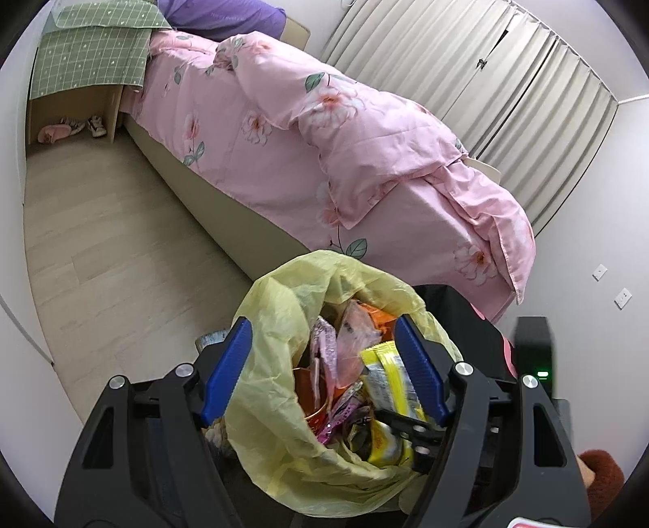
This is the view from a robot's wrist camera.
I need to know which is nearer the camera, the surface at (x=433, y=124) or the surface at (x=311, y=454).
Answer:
surface at (x=311, y=454)
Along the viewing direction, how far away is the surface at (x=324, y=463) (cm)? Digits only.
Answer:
12.5
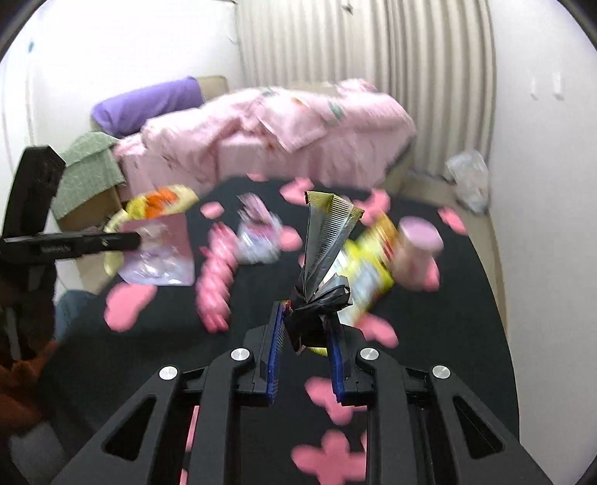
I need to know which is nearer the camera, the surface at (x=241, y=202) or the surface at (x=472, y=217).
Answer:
surface at (x=241, y=202)
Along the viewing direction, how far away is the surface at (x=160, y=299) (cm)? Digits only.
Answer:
24.5
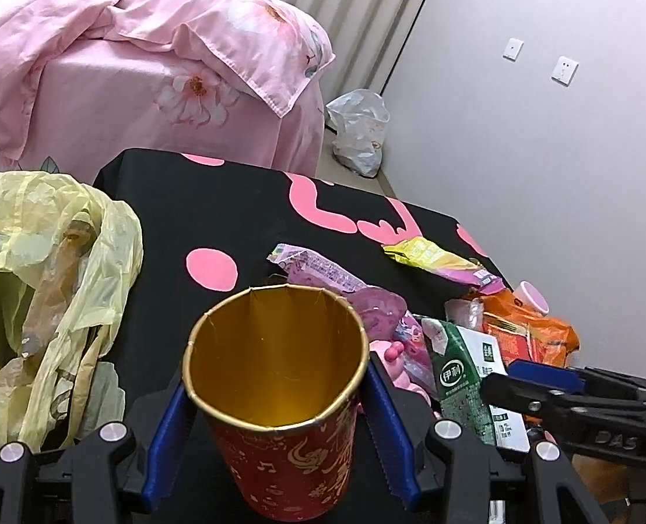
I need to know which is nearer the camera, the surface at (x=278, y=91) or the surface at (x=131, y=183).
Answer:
surface at (x=131, y=183)
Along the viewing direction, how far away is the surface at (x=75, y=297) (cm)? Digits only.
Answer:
17.4
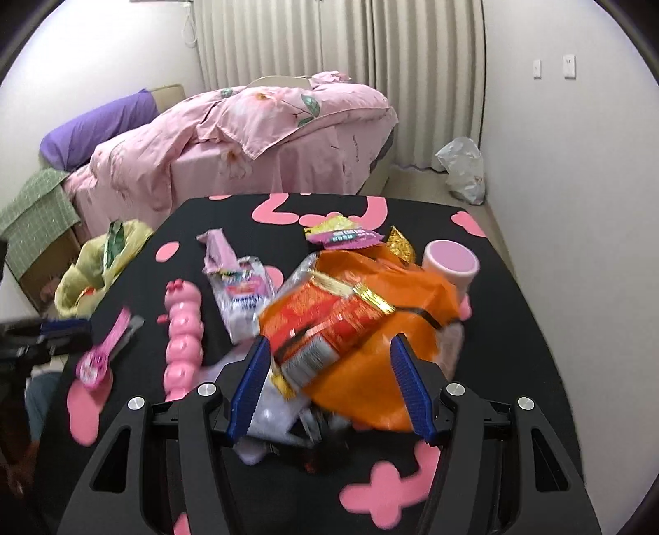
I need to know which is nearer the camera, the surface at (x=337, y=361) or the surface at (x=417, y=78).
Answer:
surface at (x=337, y=361)
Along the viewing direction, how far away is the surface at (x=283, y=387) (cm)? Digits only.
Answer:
14.7
